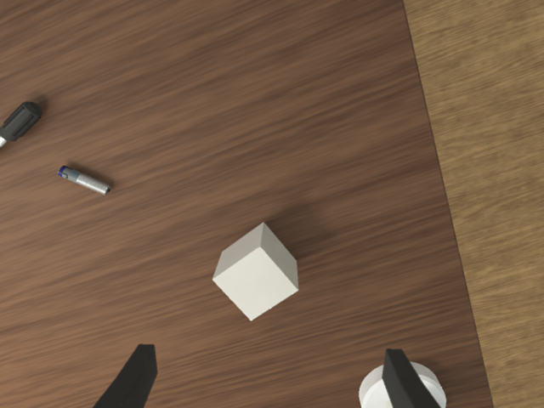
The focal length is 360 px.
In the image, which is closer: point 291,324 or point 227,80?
point 227,80

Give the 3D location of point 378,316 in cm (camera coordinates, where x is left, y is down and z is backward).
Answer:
(-11.1, 11.7, -37.5)

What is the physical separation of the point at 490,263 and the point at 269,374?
4.157 ft

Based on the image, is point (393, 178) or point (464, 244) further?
point (464, 244)

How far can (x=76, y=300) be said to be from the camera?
0.38 m

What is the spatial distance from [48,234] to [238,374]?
0.818 feet

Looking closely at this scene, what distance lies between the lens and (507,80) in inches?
45.09

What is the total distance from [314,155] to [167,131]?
0.13m

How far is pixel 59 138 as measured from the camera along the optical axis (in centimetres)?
32.2

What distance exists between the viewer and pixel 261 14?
0.28m

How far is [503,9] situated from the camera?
1080 mm

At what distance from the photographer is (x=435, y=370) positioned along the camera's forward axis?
1.298 ft

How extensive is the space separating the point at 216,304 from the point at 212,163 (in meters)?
0.15

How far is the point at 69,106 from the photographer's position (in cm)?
31.3

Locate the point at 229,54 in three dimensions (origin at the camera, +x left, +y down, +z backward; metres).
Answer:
(0.034, -0.122, -0.295)

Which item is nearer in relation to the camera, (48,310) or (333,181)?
(333,181)

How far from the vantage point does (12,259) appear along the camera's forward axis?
365mm
